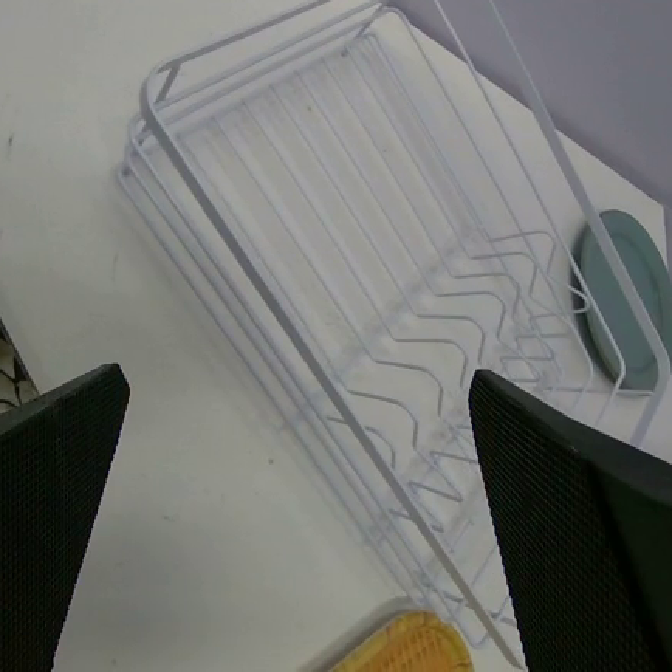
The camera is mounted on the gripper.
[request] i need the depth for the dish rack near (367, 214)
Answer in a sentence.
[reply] In camera coordinates, the dish rack has a depth of 487 mm.
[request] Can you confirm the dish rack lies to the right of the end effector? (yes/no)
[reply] yes
